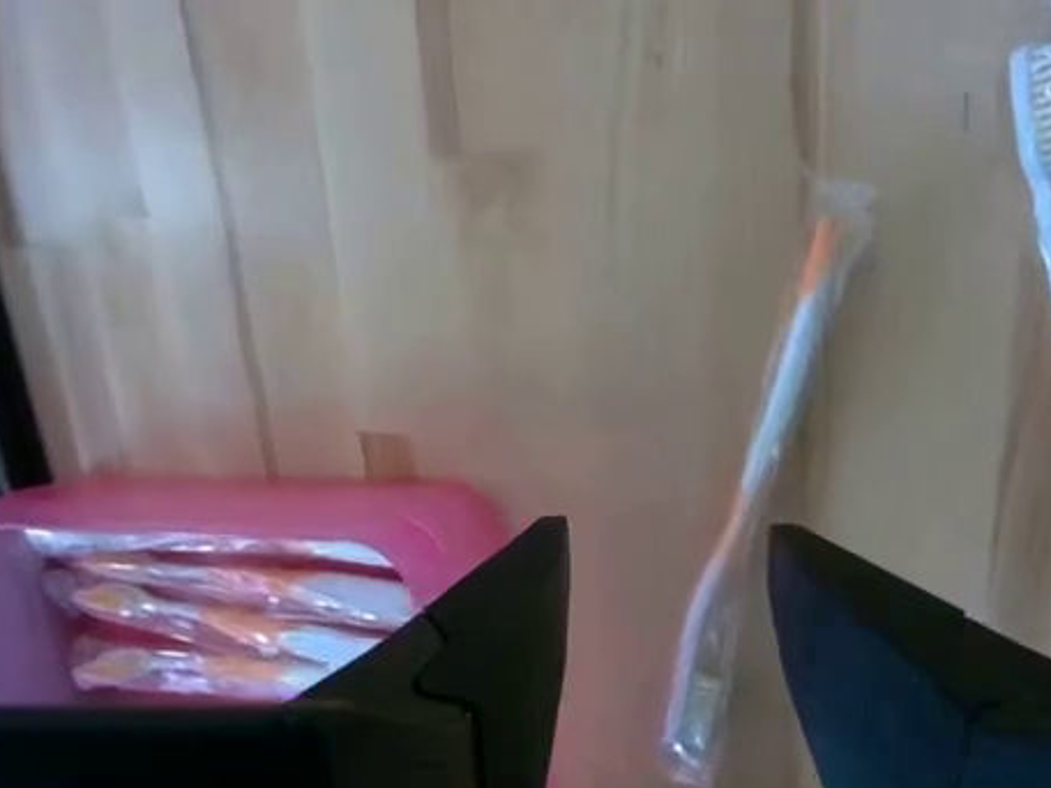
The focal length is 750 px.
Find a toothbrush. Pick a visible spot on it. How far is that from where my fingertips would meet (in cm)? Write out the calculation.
Where the fingertips would meet: at (670, 552), depth ≈ 11.0 cm
Toothbrush: at (842, 231), depth ≈ 20.9 cm
Forward = object depth − fingertip depth = 20.9 − 11.0 = 9.9 cm
Right of the fingertips ≈ 5.8 cm
Down from the fingertips ≈ -7.2 cm
Distance = √(forward² + right² + down²) = √(9.9² + 5.8² + (-7.2)²) = 13.5 cm
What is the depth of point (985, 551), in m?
0.220
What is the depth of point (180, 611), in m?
0.315
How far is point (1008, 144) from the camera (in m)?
0.190
